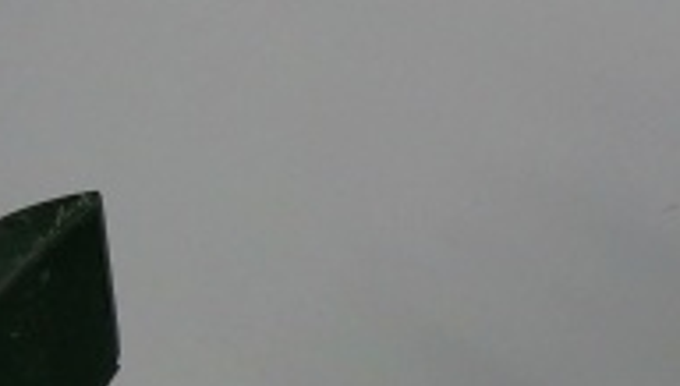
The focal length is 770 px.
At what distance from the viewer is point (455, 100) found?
0.299 metres

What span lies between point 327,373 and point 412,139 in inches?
3.92

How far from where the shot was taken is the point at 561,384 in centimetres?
21.5

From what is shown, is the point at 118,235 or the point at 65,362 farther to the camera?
the point at 118,235

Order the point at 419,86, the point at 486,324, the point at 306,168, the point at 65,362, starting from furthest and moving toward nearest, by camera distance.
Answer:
1. the point at 419,86
2. the point at 306,168
3. the point at 486,324
4. the point at 65,362

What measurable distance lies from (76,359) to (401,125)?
21.9cm

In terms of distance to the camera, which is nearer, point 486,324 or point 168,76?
point 486,324

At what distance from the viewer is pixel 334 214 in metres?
0.268

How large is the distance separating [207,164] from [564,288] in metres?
0.137

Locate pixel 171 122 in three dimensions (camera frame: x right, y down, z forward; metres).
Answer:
(-0.066, -0.028, 0.309)

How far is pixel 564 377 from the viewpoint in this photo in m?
0.216

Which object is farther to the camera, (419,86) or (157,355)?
(419,86)

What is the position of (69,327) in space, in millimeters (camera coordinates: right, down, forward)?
(-28, 14, 83)

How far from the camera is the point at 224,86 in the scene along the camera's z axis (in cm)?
32.0

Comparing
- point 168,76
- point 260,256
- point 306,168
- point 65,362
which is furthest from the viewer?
point 168,76

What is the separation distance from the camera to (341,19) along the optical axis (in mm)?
342

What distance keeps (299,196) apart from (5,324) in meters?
0.203

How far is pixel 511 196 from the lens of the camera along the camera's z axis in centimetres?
26.3

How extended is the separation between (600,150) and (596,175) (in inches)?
0.49

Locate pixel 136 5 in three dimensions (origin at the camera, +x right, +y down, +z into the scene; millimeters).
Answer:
(-95, -89, 368)

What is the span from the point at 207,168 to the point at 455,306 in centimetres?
10.9

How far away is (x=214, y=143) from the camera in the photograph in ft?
0.978

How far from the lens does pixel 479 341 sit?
228 millimetres
